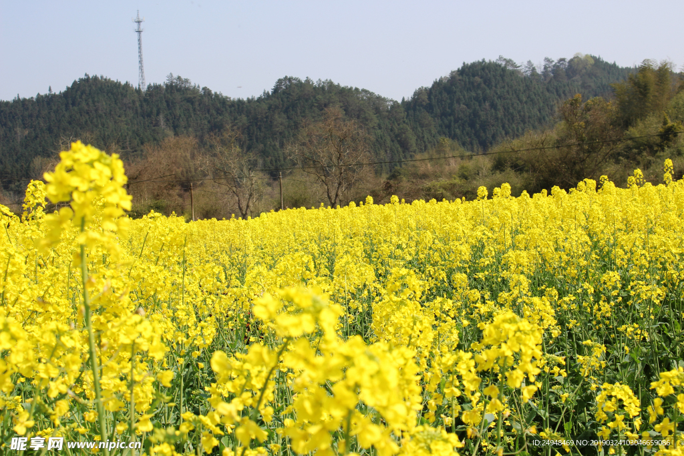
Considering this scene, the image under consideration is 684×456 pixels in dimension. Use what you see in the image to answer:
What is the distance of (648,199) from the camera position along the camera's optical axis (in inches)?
345

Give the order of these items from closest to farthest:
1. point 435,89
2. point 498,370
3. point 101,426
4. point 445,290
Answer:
point 101,426, point 498,370, point 445,290, point 435,89

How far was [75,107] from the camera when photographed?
55.2 m

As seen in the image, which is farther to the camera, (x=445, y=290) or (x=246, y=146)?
(x=246, y=146)

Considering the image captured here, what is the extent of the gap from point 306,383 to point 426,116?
6102 cm

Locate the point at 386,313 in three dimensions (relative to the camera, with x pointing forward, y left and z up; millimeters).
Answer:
(2516, -264, -508)

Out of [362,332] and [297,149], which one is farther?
[297,149]

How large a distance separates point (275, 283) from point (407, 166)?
36.8 meters

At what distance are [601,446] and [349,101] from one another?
5494 centimetres

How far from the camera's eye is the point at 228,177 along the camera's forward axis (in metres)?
30.2

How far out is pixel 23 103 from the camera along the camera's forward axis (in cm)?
5731

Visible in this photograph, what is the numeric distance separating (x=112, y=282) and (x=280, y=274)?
2118 mm

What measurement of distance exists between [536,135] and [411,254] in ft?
98.8

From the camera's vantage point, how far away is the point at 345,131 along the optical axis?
100 feet

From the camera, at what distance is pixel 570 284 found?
4660mm

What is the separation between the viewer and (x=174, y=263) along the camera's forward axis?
149 inches

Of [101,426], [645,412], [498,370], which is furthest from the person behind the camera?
[645,412]

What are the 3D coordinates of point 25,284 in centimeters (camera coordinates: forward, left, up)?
(277, 207, -37)

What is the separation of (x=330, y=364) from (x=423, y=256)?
5697mm

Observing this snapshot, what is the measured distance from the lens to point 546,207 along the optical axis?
355 inches

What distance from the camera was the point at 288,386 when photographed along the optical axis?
8.86 ft

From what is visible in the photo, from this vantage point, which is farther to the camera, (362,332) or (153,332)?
(362,332)

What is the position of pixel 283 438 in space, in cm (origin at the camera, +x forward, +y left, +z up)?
(245, 34, -122)
